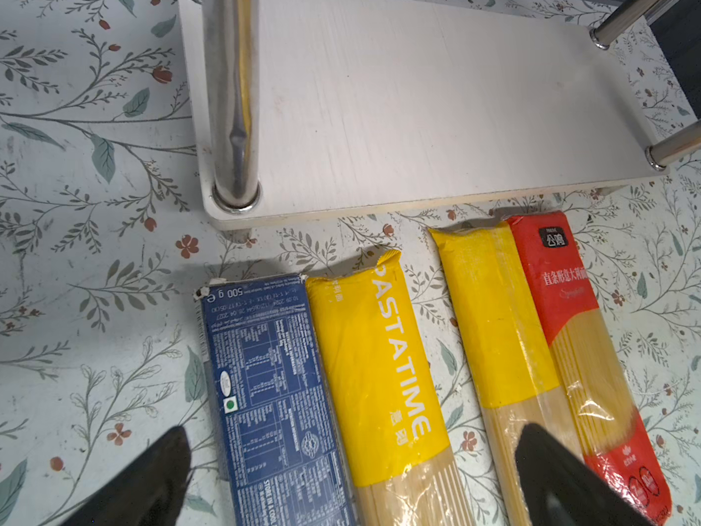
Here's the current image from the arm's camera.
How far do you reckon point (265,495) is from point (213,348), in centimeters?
about 8.9 centimeters

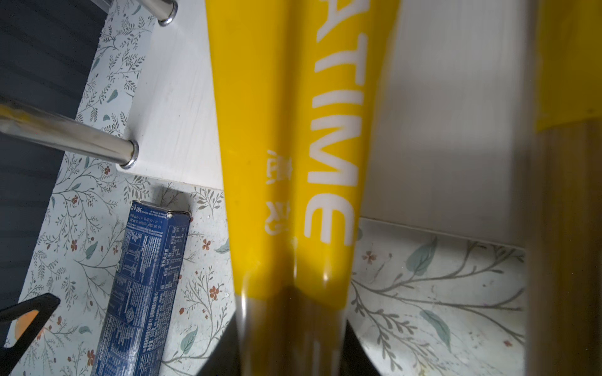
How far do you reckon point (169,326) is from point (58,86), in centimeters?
about 52.2 centimeters

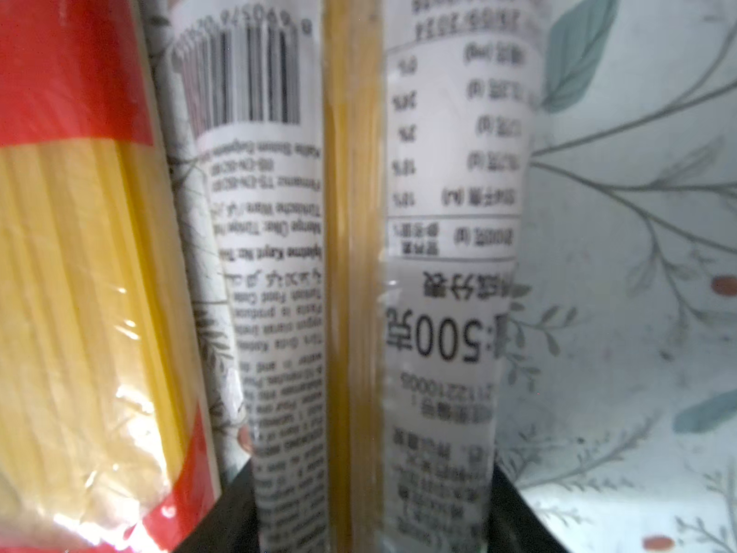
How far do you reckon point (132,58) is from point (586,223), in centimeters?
about 13.3 centimeters

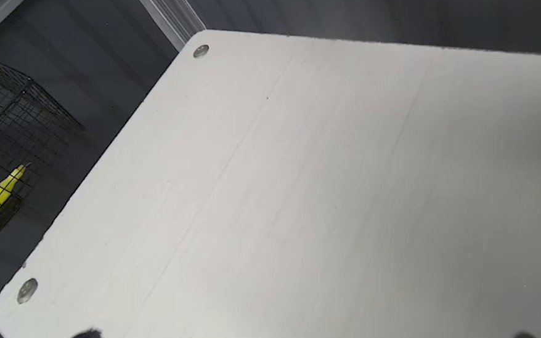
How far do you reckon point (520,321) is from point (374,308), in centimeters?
about 4.5 centimeters

